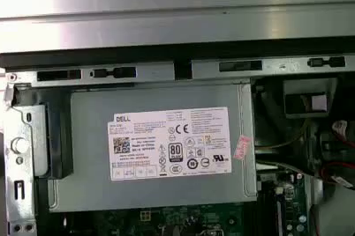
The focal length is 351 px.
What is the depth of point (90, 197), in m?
0.221
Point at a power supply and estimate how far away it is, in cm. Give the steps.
Pixel: (155, 142)
Edge pixels: (72, 149), (238, 139)
Apparent size = √((238 − 72)² + (149 − 139)²) = 166 px
Real size ≈ 10.6 cm
Depth = focal length × real size / apparent size = 351 × 10.6 / 166 = 22.4 cm
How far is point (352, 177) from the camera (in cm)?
29.5
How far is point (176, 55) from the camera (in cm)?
21.3
